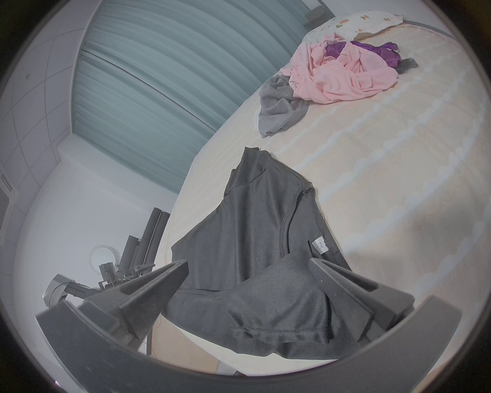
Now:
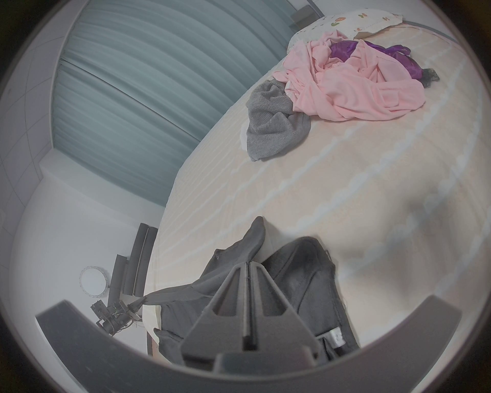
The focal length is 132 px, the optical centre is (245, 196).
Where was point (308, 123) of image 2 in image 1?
[306, 106]
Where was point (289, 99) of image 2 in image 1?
[291, 89]
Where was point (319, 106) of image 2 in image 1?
[311, 92]
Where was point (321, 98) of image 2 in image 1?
[312, 86]
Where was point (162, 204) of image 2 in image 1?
[175, 190]
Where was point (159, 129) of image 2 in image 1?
[178, 118]
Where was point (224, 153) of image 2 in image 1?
[239, 136]
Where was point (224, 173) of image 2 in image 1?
[238, 150]
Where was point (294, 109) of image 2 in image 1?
[294, 95]
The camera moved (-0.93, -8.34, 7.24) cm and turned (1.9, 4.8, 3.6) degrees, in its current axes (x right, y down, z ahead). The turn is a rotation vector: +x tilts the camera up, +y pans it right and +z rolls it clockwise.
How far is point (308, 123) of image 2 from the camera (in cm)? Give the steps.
Same point in image 1: (306, 106)
Lens distortion: too large to triangulate
Depth ≈ 23.5 cm
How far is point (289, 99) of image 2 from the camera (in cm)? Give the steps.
Same point in image 1: (291, 89)
Lens distortion: too large to triangulate
Depth ≈ 22.1 cm
